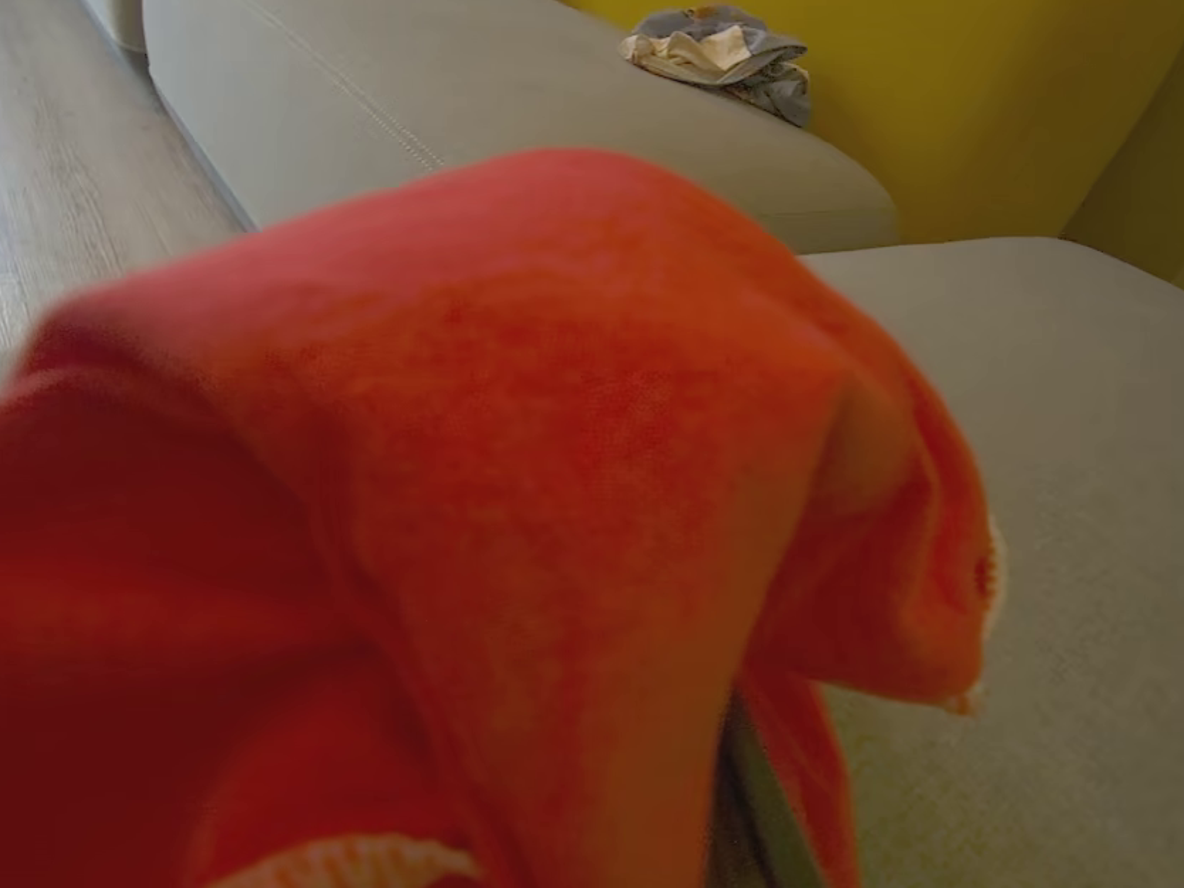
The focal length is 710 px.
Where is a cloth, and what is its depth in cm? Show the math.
Pixel: (710, 47)
Endpoints: (644, 21), (806, 81)
Span in pixels = √((806 − 644)² + (81 − 21)²) = 173 px
True span ≈ 17.2 cm
Depth = focal length × true span ÷ span in pixels = 710 × 17.2 ÷ 173 = 70.6 cm
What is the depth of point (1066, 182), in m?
0.73
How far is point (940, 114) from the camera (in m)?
0.71
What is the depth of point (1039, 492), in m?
0.28
